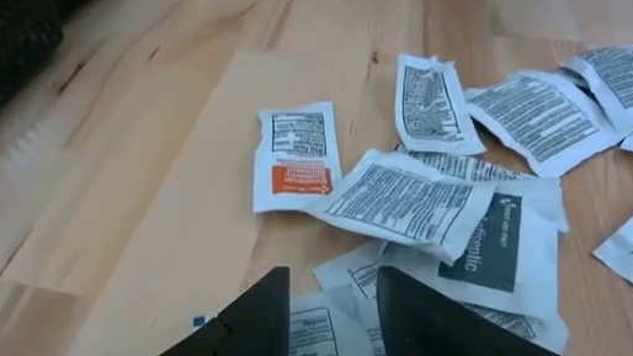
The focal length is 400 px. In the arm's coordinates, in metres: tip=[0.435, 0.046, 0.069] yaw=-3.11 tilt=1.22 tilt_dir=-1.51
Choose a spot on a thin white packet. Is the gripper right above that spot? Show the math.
Thin white packet: pixel (397, 202)
Where the gripper would land: (337, 307)
Error right in the picture ≈ 0.022 m
Error up in the picture ≈ 0.028 m
Picture right, in the arm's axes = (cos(yaw), sin(yaw)) = (cos(-3.11), sin(-3.11)) = (-1.000, -0.032)
Picture up, in the arm's axes = (-sin(yaw), cos(yaw)) = (0.032, -1.000)
Move = error right · picture right + error up · picture up = 0.022 · (-1.000, -0.032) + 0.028 · (0.032, -1.000) = (-0.021, -0.029) m
Goal = tip + move = (0.435, 0.046) + (-0.021, -0.029) = (0.414, 0.017) m
Distance to move = √((-0.021)² + (-0.029)²) = 0.036 m
Lined up (within 0.02 m)? 0.036 ≥ 0.02, so no
